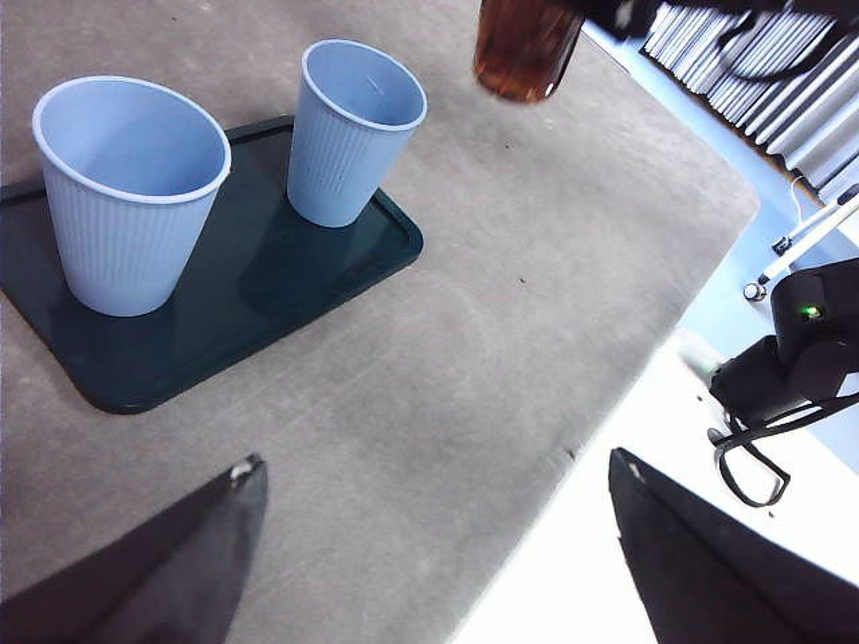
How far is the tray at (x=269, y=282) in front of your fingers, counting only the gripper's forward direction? Approximately 28.5 centimetres.
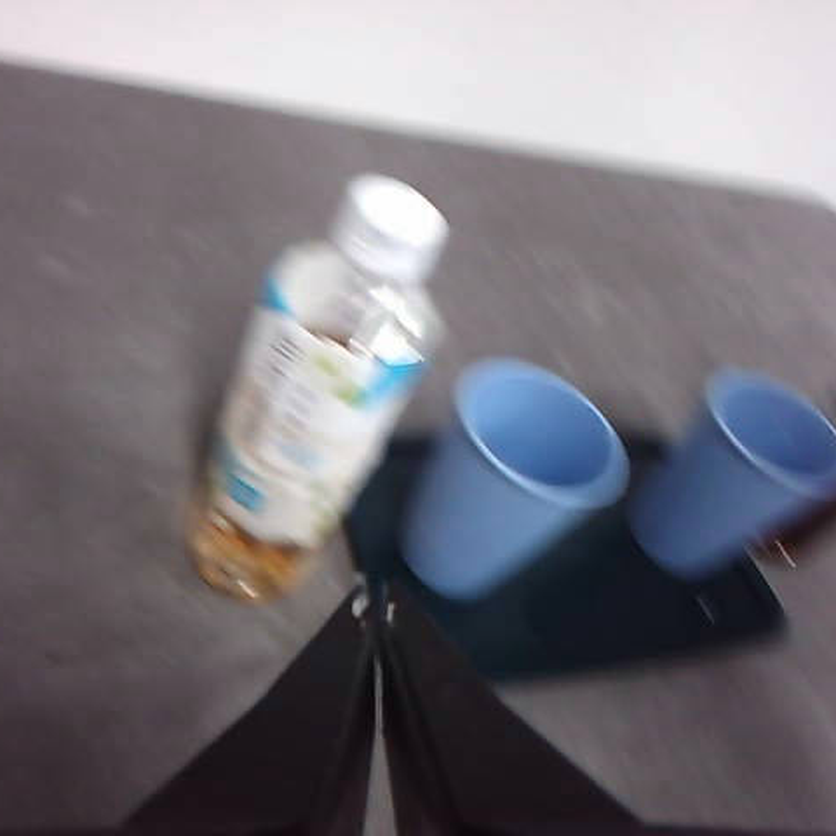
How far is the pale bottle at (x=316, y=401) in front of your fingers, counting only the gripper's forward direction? Approximately 15.8 centimetres.
